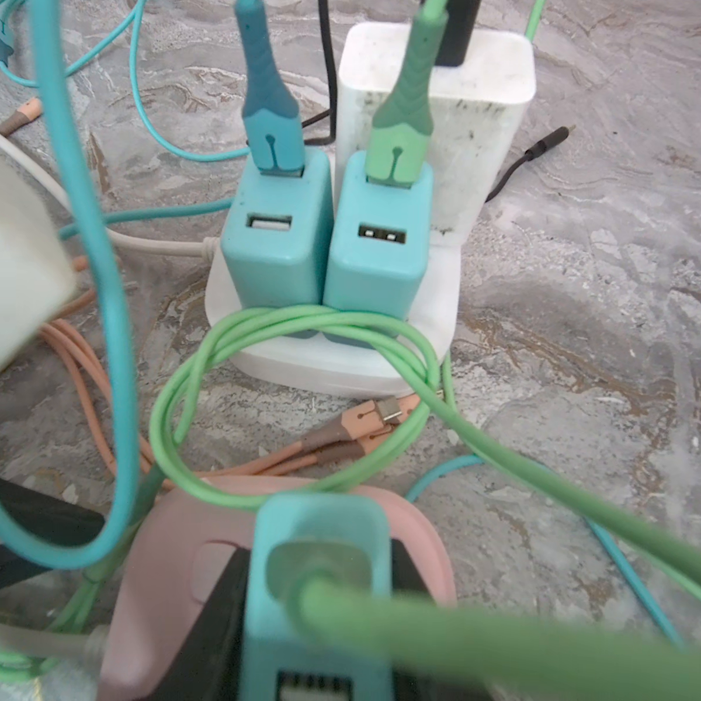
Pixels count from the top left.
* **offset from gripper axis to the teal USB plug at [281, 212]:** 0.5 cm left and 6.9 cm up
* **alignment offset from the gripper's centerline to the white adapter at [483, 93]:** 5.0 cm right and 9.6 cm up
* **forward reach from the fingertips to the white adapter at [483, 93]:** 6.2 cm
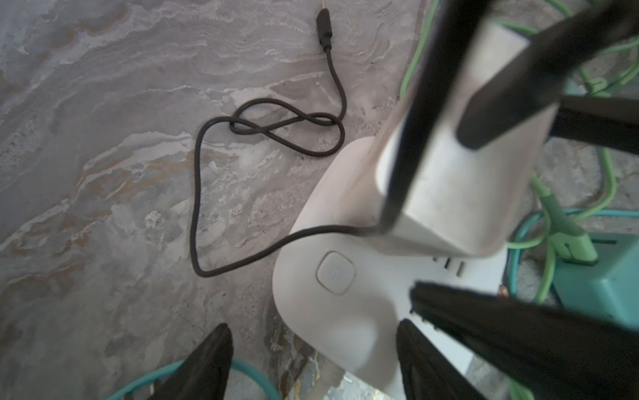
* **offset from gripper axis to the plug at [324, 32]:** 0.9 cm right and 11.5 cm up
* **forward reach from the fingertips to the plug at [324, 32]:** 11.3 cm
